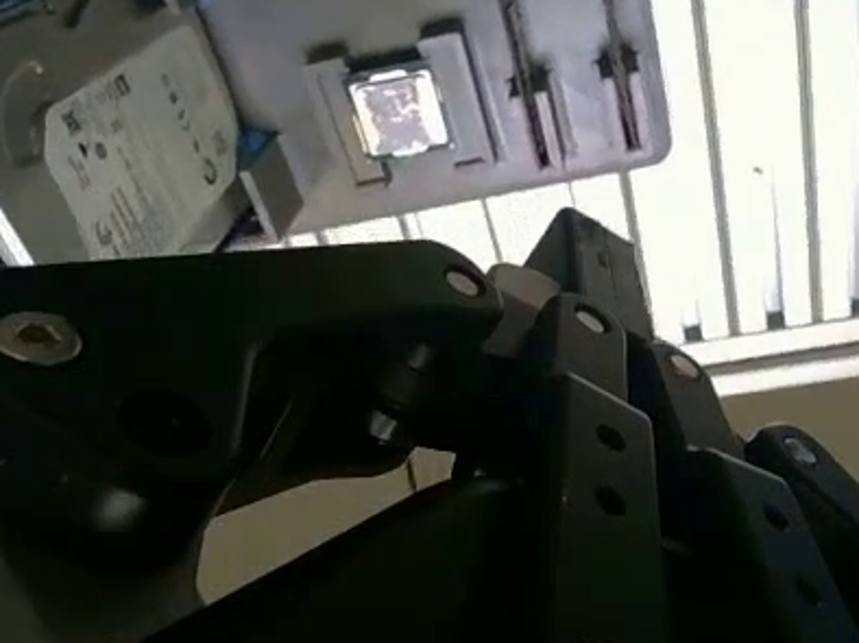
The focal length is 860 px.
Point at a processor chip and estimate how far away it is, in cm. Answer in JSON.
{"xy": [397, 112], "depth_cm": 34.1}
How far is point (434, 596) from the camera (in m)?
0.072
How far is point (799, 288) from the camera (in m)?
0.405
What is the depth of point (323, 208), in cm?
37.5
